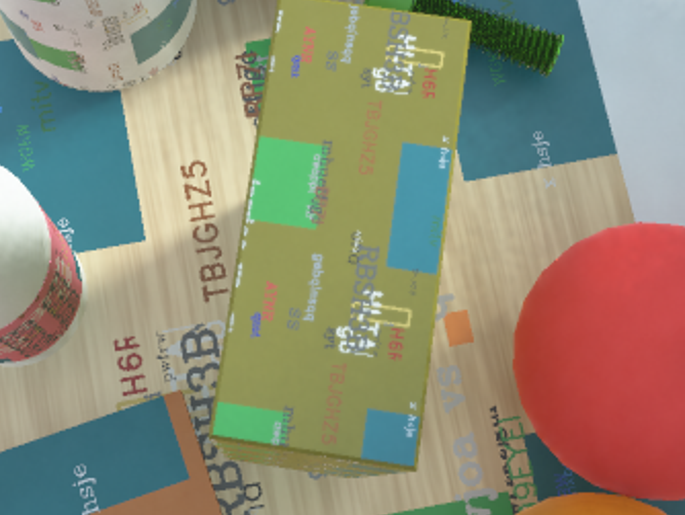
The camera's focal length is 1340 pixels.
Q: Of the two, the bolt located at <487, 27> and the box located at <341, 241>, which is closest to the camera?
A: the box
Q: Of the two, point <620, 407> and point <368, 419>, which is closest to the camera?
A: point <368, 419>
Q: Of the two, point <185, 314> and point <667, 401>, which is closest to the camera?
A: point <667, 401>
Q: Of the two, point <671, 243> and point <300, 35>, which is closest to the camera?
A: point <300, 35>
